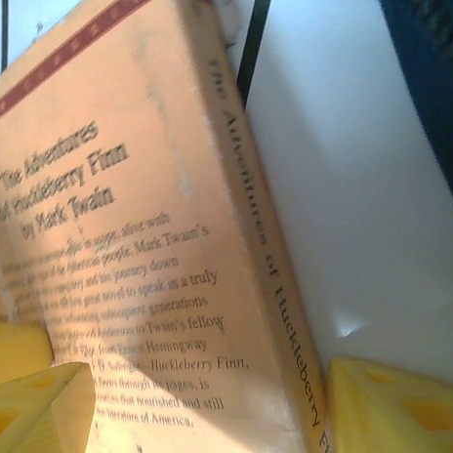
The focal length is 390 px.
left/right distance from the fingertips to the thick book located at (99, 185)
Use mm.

Left by 27 mm

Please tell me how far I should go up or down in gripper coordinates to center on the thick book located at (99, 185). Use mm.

Up by 41 mm

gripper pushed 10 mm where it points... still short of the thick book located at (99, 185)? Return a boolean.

True

